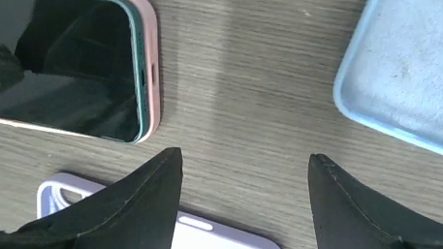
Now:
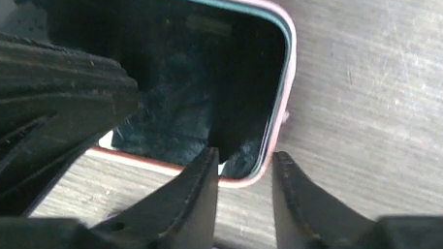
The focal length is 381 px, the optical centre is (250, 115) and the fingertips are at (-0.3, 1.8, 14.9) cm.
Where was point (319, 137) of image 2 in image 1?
[183, 87]
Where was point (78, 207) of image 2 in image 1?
[32, 171]
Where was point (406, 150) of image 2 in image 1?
[251, 89]
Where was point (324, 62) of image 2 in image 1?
[169, 25]
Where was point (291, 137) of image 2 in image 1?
[165, 91]
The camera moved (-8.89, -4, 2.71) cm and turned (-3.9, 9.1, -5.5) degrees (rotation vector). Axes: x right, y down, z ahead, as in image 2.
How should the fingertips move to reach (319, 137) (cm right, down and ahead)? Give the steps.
Same point in image 1: (183, 87)
Lens distortion: small
With the camera's turn undone = (183, 87) rotated by (3.9, -9.1, 5.5) degrees = (122, 49)
Shift in x = 122 - 319 = -197 px
Pixels from centre = 122 - 250 = -128 px
Depth = (focal length * move right - pixels from centre * move ahead) / shift = (381 * (-8.89) - (-128) * 2.71) / (-197) = (-3387.09 - (-346.88)) / (-197) = -3040.21 / (-197) = 15.4 cm
Right of the camera = (x - centre x) * depth / focal length = (319 - 250) * 15.4 / 381 = 2.8 cm
Down from the camera = (y - centre y) * depth / focal length = (137 - 115) * 15.4 / 381 = 0.9 cm
From the fingertips = (right, down, depth) - fingertips = (2.8, 0.9, 15.4) - (-0.3, 1.8, 14.9) = (3.1, -0.9, 0.5) cm
If I closed now, would that point be between the fingertips? maybe
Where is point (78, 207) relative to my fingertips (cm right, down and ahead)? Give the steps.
Same point in image 1: (32, 171)
Lens distortion: small
With the camera's turn undone = (32, 171) rotated by (3.9, -9.1, 5.5) degrees = (-59, 123)
Shift in x = -59 - 78 = -137 px
Pixels from centre = -59 - 250 = -309 px
Depth = (focal length * move right - pixels from centre * move ahead) / shift = (381 * (-8.89) - (-309) * 2.71) / (-137) = (-3387.09 - (-837.39)) / (-137) = -2549.7 / (-137) = 18.6 cm
Right of the camera = (x - centre x) * depth / focal length = (78 - 250) * 18.6 / 381 = -8.4 cm
Down from the camera = (y - centre y) * depth / focal length = (207 - 115) * 18.6 / 381 = 4.5 cm
From the fingertips = (right, down, depth) - fingertips = (-8.4, 4.5, 18.6) - (-0.3, 1.8, 14.9) = (-8.1, 2.7, 3.7) cm
If I closed now, would that point be between the fingertips? no
